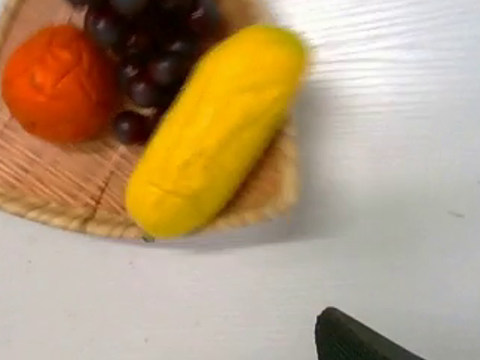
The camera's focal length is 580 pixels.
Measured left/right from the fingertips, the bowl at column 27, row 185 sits 3.6in left.
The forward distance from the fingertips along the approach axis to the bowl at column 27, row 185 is 7.9in.
